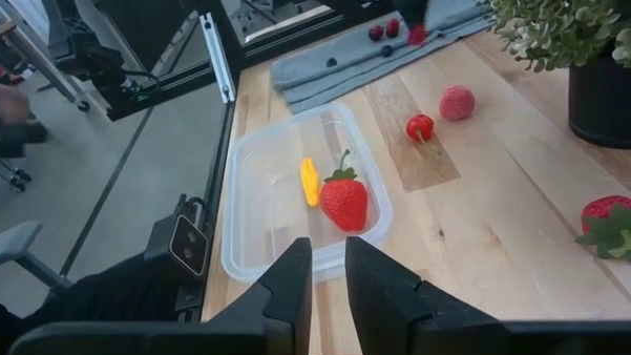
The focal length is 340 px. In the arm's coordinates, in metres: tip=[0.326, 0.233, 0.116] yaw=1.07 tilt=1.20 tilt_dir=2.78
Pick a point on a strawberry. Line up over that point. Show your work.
Strawberry: at (605, 226)
Spot straight below the gripper: below the picture
Offset right in the picture ≈ 0.137 m
Offset up in the picture ≈ 0.061 m
Picture right, in the arm's axes = (cos(yaw), sin(yaw)) = (cos(1.07), sin(1.07)) = (0.480, 0.877)
Picture up, in the arm's axes = (-sin(yaw), cos(yaw)) = (-0.877, 0.480)
Move = offset right × picture right + offset up × picture up = 0.137 × (0.480, 0.877) + 0.061 × (-0.877, 0.480) = (0.012, 0.149) m
Goal = tip + move = (0.326, 0.233) + (0.012, 0.149) = (0.338, 0.382) m
Length of the move = √(0.012² + 0.149²) = 0.149 m
Lined up before moving (within 0.02 m)? 0.149 ≥ 0.02, so no
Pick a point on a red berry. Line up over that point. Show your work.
Red berry: at (419, 127)
Spot straight below the gripper: below the picture
Offset right in the picture ≈ 0.069 m
Offset up in the picture ≈ 0.207 m
Picture right, in the arm's axes = (cos(yaw), sin(yaw)) = (cos(1.07), sin(1.07)) = (0.480, 0.877)
Picture up, in the arm's axes = (-sin(yaw), cos(yaw)) = (-0.877, 0.480)
Move = offset right × picture right + offset up × picture up = 0.069 × (0.480, 0.877) + 0.207 × (-0.877, 0.480) = (-0.148, 0.160) m
Goal = tip + move = (0.326, 0.233) + (-0.148, 0.160) = (0.178, 0.393) m
Length of the move = √((-0.148)² + 0.160²) = 0.218 m
Lined up before moving (within 0.02 m)? 0.218 ≥ 0.02, so no
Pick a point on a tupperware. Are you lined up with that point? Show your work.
Tupperware: at (234, 168)
Spot straight below the gripper: below the picture
Offset right in the picture ≈ -0.100 m
Offset up in the picture ≈ 0.174 m
Picture right, in the arm's axes = (cos(yaw), sin(yaw)) = (cos(1.07), sin(1.07)) = (0.480, 0.877)
Picture up, in the arm's axes = (-sin(yaw), cos(yaw)) = (-0.877, 0.480)
Move = offset right × picture right + offset up × picture up = -0.100 × (0.480, 0.877) + 0.174 × (-0.877, 0.480) = (-0.201, -0.004) m
Goal = tip + move = (0.326, 0.233) + (-0.201, -0.004) = (0.125, 0.229) m
Length of the move = √((-0.201)² + (-0.004)²) = 0.201 m
Lined up (within 0.02 m)? 0.201 ≥ 0.02, so no
